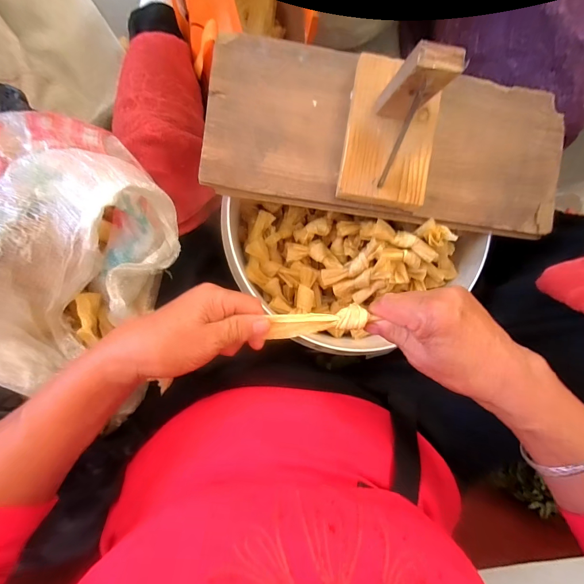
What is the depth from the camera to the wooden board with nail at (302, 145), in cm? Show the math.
Edge pixels: (205, 111), (560, 161)
True size across the view ≈ 32.4 cm
Size in the image = √((560 − 205)² + (161 − 111)²) = 359 px
Focal length ≈ 340 px
Depth = focal length × true size ÷ size in the image = 340 × 32.4 ÷ 359 = 30.7 cm
